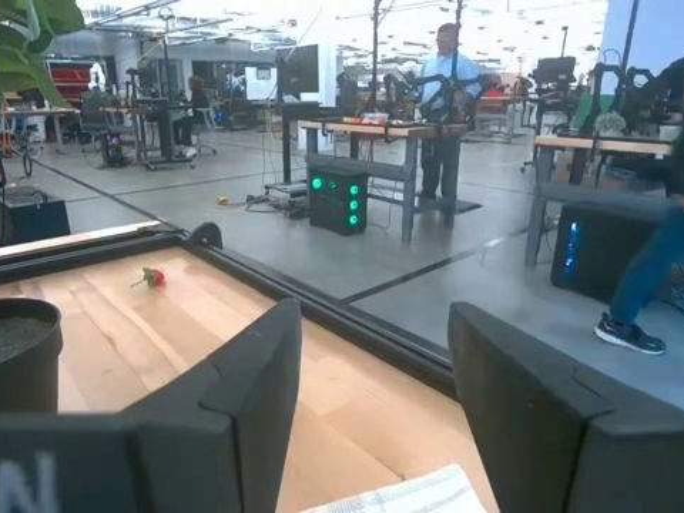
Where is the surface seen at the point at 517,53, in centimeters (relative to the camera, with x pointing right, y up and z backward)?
(168.0, 194.1, -439.6)

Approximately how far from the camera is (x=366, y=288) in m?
2.41

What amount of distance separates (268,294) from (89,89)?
4.86m

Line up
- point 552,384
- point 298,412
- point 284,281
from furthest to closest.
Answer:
point 284,281 → point 298,412 → point 552,384

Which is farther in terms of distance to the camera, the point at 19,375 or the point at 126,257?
the point at 126,257

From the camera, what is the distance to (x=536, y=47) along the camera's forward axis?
14.210ft

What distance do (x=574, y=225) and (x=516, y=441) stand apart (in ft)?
8.62

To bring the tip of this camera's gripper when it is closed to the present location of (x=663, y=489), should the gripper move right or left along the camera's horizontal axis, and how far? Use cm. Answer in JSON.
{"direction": "right", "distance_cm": 2.5}

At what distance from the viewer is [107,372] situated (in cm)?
45.2

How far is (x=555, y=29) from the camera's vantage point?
423.5 centimetres

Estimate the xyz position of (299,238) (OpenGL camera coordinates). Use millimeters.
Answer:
(-290, 123, -3151)

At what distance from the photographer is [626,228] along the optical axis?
7.225ft

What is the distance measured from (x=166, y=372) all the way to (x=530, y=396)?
0.45 metres

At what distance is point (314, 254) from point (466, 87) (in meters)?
1.52

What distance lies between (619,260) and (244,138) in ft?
13.34

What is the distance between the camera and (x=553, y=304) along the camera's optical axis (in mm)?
2290

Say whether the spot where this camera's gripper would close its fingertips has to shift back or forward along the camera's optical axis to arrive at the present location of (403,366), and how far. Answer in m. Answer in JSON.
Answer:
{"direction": "forward", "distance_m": 0.348}

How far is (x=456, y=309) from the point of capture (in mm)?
101

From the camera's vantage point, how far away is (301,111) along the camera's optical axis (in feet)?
10.97

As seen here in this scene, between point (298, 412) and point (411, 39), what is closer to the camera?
point (298, 412)

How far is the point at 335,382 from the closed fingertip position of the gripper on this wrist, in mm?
350

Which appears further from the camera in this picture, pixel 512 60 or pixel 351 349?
pixel 512 60

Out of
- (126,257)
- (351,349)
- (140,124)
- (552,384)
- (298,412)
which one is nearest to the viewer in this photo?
(552,384)

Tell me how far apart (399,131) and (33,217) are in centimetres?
212.0

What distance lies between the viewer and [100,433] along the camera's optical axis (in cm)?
3.4

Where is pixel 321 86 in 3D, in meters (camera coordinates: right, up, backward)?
(-0.167, 1.356, -3.644)

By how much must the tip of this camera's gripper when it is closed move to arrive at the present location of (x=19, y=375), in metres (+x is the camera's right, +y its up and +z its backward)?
(-0.218, -0.059, -0.181)
